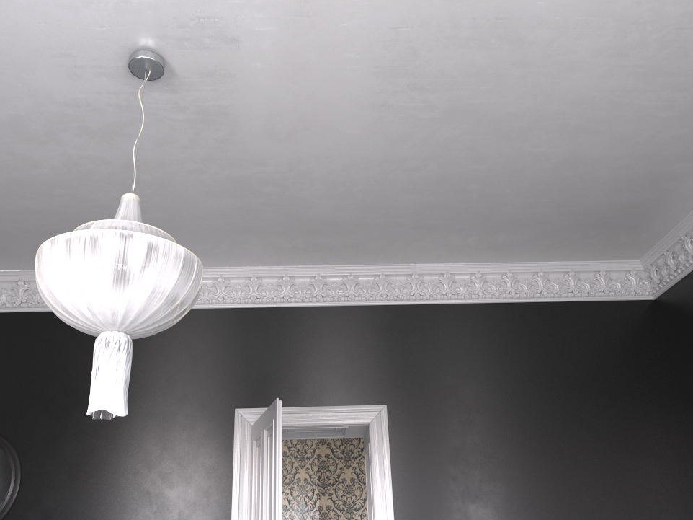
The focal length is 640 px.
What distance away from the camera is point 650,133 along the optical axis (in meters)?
4.57

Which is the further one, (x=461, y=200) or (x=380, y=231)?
(x=380, y=231)

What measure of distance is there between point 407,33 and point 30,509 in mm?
4875

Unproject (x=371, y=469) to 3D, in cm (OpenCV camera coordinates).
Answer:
(22, 187, 569)

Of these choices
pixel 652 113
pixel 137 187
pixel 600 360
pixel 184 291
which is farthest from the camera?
pixel 600 360

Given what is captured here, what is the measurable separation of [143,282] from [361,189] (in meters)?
2.56

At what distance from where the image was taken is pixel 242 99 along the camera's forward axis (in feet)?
13.3

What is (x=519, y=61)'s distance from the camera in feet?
12.6

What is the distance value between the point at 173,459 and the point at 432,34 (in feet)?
13.6

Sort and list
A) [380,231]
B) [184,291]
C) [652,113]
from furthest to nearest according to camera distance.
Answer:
[380,231]
[652,113]
[184,291]

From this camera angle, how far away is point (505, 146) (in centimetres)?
463

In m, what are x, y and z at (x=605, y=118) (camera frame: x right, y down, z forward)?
(1.77, -0.96, 4.38)

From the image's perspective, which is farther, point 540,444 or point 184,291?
point 540,444

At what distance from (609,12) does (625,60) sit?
45cm

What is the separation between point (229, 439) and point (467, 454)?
7.06ft

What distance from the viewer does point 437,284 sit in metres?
6.41

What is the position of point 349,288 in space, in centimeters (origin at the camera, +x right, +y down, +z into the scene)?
(3, 29, 632)

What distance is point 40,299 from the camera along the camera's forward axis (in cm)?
614

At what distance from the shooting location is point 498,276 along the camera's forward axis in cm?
647

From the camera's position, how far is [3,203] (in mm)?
5045

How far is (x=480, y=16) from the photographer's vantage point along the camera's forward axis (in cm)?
352

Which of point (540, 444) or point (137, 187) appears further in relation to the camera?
point (540, 444)

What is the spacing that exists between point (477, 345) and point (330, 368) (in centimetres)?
145
